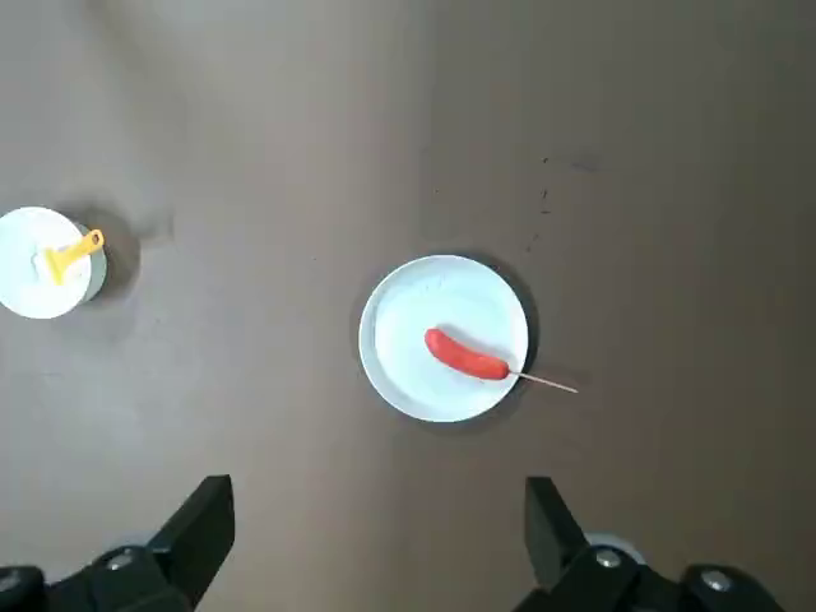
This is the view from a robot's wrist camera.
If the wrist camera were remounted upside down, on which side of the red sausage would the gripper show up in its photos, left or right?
right
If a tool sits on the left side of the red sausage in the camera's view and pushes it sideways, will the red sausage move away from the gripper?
yes
